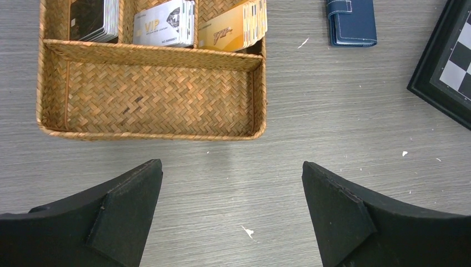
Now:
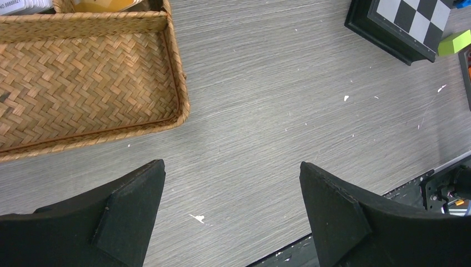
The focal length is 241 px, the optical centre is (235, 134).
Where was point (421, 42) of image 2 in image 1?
out of view
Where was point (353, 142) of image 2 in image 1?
[410, 198]
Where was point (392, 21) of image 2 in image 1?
[456, 90]
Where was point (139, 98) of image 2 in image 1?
[224, 117]
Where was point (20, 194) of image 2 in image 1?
[125, 170]
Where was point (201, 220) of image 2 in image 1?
[250, 234]
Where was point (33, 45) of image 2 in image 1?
[165, 69]
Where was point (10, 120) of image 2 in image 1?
[137, 115]
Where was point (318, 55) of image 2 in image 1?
[379, 110]
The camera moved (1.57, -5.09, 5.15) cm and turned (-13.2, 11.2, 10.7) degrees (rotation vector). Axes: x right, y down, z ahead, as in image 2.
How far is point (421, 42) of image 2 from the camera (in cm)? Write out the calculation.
In image 1: out of view, so can't triangulate
Estimated depth ≈ 36.3 cm
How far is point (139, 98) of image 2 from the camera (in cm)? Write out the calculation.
In image 1: (224, 117)
Lens distortion: small
Corrected for the turn = (224, 117) rotated by (13.2, -11.2, -10.7) degrees = (166, 65)
Disparity in y = 65 − 98 = -33 px
Pixels from centre = 65 − 134 = -69 px
Depth = (focal length × move down − pixels from centre × move ahead) / disparity = (241 × (-5.09) − (-69) × 5.15) / (-33) = (-1226.69 − (-355.35)) / (-33) = -871.34 / (-33) = 26.4 cm
